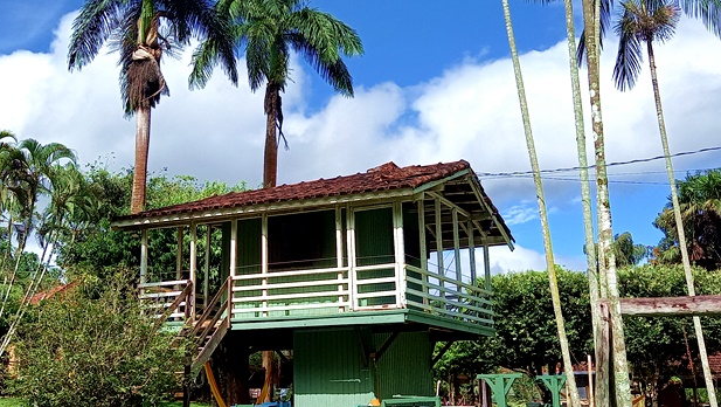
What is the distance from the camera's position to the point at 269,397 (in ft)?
67.1

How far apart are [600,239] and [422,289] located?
7.86 meters

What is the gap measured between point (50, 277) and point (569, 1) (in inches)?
1313

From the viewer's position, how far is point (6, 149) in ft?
77.4

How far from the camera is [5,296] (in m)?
25.9

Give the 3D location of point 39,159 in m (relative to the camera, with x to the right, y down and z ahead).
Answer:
(-10.05, -1.37, 24.39)

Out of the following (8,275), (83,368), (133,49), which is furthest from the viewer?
(8,275)

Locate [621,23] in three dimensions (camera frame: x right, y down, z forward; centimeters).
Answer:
(649, -449, 2027)

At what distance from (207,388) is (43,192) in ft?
37.3

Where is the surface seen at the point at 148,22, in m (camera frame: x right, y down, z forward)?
(-7.35, -6.27, 27.23)

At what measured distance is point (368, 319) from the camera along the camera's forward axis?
16.6 metres

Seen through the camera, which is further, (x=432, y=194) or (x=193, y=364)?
(x=432, y=194)

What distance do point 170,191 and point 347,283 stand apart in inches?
1027

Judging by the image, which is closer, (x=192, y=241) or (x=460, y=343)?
(x=192, y=241)

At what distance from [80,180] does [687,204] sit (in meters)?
26.8

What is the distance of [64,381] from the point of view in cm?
1050

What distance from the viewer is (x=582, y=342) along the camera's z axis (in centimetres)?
2930

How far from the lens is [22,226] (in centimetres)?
2661

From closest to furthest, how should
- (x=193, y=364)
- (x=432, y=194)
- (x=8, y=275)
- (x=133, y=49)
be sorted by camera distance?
(x=193, y=364)
(x=432, y=194)
(x=133, y=49)
(x=8, y=275)

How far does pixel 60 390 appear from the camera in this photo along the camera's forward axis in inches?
413

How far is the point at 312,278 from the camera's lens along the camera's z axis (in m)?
19.5

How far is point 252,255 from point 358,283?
4161 mm
